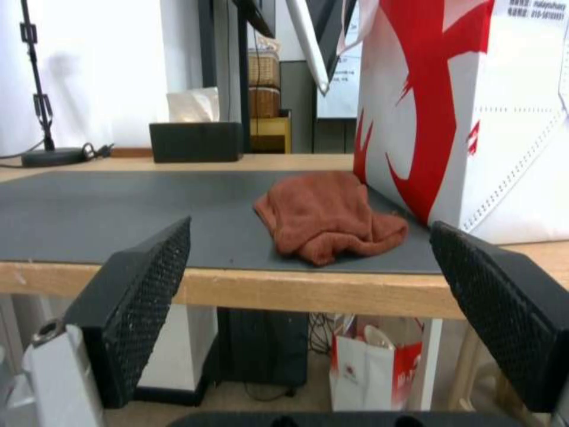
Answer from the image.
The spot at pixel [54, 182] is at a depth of 57 cm.
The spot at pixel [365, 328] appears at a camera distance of 106 cm.
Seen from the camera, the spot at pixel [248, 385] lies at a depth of 117 cm.
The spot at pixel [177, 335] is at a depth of 108 cm.
